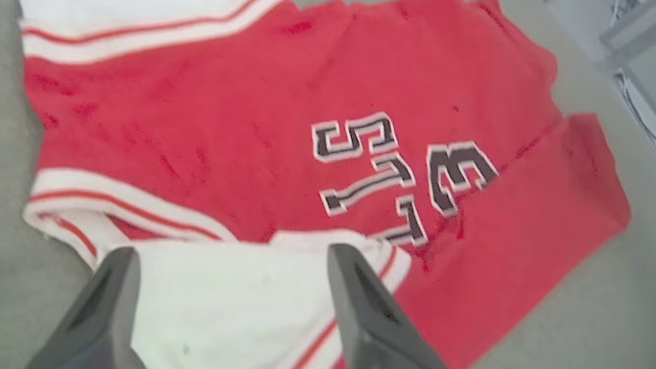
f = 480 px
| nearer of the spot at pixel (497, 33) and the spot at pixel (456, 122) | The spot at pixel (456, 122). |
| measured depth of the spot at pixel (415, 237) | 11.0 inches. |
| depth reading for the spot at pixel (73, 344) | 2.9 inches. |
